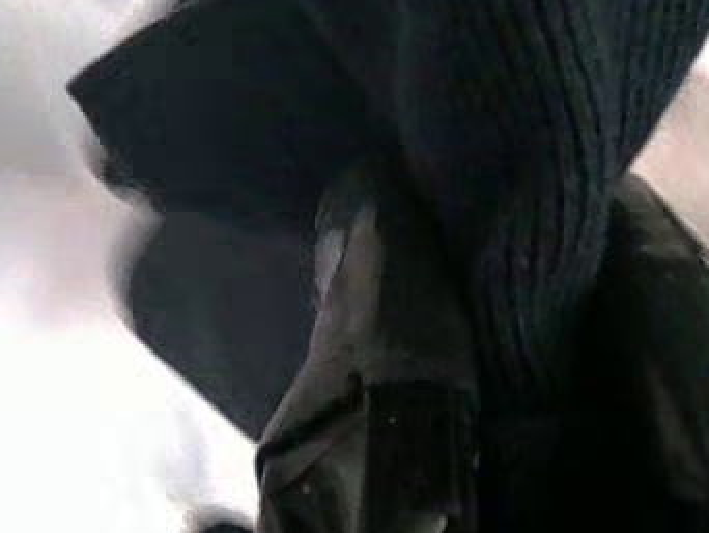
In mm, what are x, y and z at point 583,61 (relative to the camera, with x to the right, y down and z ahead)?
(17, -15, 60)

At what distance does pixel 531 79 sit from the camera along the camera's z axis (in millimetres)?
60

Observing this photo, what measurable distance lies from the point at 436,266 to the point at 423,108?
0.012 meters

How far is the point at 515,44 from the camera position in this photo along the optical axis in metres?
0.060

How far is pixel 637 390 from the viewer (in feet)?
0.191

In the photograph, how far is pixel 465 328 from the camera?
6.2cm

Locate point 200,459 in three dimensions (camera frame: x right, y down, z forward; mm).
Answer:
(-146, 183, 800)

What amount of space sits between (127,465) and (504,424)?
0.768m

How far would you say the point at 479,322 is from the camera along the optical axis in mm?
65

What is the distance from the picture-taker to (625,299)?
63 millimetres

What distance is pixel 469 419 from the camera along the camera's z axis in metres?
0.056

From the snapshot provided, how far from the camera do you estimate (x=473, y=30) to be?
60mm

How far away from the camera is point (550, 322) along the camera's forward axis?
0.212 ft

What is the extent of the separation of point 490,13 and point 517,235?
1.7cm

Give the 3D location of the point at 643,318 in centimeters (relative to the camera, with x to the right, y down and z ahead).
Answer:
(2.1, 0.4, 6.1)
